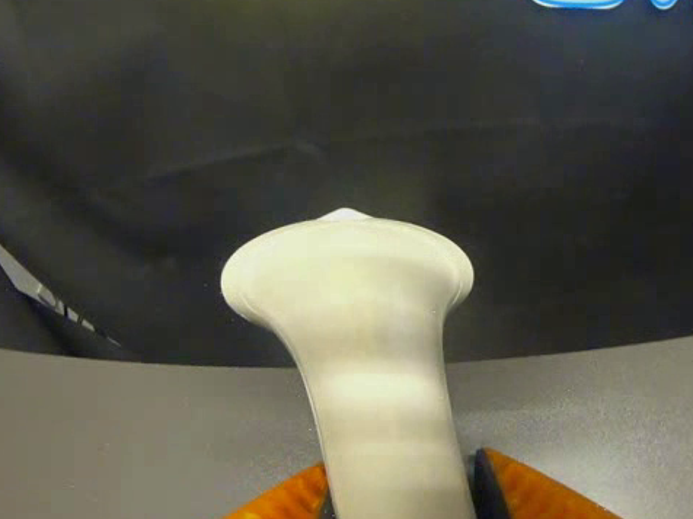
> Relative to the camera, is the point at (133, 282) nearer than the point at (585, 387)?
no
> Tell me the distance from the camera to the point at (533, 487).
Depth: 109mm.
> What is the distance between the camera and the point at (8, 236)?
That's 636mm.
